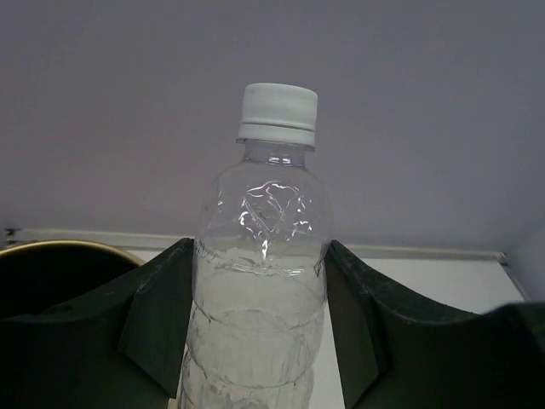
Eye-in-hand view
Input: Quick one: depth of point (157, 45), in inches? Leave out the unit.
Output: 15.9
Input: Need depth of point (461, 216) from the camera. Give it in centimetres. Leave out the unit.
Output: 80.9
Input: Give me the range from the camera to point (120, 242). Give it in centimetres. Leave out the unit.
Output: 62.9
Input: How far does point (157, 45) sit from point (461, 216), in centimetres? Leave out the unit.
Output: 75.5
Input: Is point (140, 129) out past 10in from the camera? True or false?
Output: true
